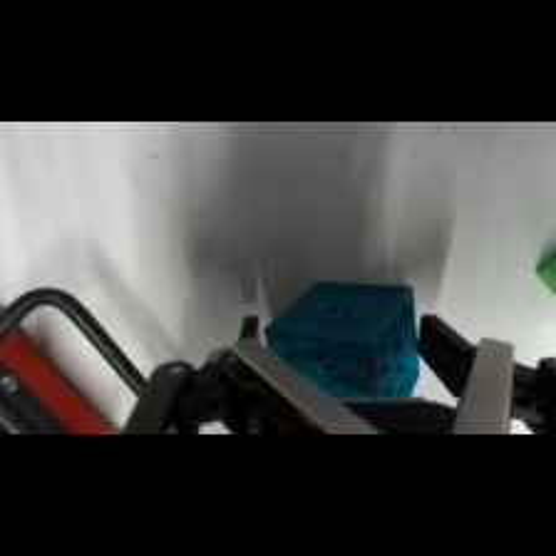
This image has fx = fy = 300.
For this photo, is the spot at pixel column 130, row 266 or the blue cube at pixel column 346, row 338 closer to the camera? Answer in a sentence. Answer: Of the spot at pixel column 130, row 266 and the blue cube at pixel column 346, row 338, the shallower in depth is the blue cube at pixel column 346, row 338.
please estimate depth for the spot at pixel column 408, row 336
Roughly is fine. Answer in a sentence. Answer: Along the camera's viewing axis, the spot at pixel column 408, row 336 is 144 mm out.
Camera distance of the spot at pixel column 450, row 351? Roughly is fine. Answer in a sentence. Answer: As far as I can tell, the spot at pixel column 450, row 351 is 121 mm from the camera.
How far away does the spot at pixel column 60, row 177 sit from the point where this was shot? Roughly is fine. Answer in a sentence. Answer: The spot at pixel column 60, row 177 appears at a camera distance of 154 mm.
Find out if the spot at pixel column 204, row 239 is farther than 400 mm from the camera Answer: no
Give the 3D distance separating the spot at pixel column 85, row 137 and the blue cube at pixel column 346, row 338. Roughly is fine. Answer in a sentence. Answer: Between the spot at pixel column 85, row 137 and the blue cube at pixel column 346, row 338, the distance is 158 mm.
